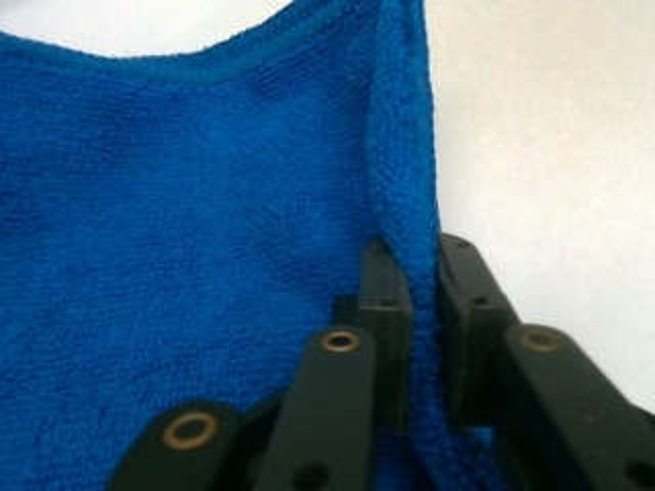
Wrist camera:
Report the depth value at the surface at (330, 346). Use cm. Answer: 7.0 cm
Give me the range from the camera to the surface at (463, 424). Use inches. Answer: 3.0 in
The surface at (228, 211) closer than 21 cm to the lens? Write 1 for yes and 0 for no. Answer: 1
